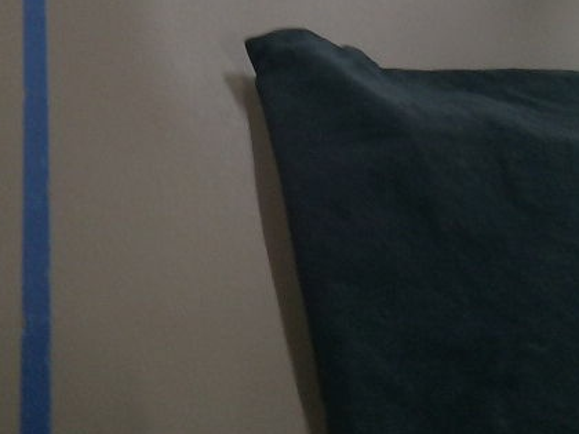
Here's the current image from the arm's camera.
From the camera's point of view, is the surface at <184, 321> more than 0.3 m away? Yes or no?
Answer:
No
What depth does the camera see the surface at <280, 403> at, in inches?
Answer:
10 in or so.
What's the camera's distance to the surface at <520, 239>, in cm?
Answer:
The depth is 32 cm.
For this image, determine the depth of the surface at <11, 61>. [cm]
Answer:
It's roughly 28 cm from the lens.
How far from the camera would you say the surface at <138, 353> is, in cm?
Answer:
Its depth is about 24 cm.
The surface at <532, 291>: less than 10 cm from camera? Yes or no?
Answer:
No
